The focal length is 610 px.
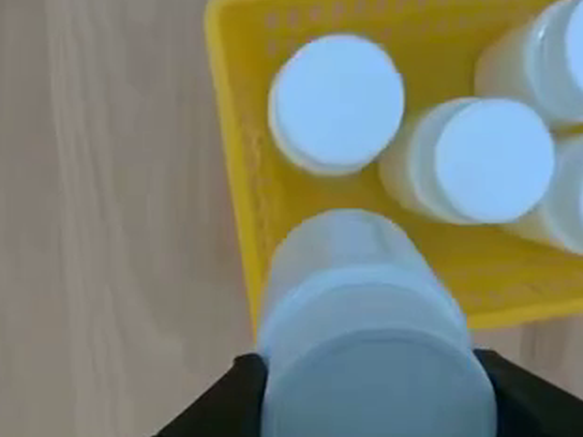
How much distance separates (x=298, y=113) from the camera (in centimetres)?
15.9

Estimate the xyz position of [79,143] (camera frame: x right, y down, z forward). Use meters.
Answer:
(-0.076, -0.026, 0.222)

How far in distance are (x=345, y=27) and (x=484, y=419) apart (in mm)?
139

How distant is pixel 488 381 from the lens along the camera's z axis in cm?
8.7

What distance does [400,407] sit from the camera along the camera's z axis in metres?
0.082

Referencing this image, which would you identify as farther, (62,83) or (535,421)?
(62,83)

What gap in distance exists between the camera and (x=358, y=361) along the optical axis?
0.265 ft

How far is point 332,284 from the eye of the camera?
97mm

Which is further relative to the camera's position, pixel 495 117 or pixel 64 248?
pixel 64 248

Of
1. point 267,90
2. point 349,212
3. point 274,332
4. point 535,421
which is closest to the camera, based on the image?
point 535,421

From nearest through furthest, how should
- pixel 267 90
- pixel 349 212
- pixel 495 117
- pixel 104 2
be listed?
1. pixel 349 212
2. pixel 495 117
3. pixel 267 90
4. pixel 104 2

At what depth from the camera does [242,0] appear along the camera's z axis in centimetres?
17.4

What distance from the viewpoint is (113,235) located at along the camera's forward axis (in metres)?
0.227

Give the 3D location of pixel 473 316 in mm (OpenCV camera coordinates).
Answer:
(57, 31, 186)

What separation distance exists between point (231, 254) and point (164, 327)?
0.126 feet

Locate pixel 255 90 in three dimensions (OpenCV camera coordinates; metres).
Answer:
(-0.010, -0.037, 0.182)

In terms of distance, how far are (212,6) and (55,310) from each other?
0.127 m

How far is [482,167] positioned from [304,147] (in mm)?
48

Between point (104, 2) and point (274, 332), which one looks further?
point (104, 2)

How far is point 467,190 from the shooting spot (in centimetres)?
16.4

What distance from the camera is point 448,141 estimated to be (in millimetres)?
162

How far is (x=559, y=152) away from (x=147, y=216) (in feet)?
0.465

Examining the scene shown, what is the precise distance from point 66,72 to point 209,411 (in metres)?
0.173
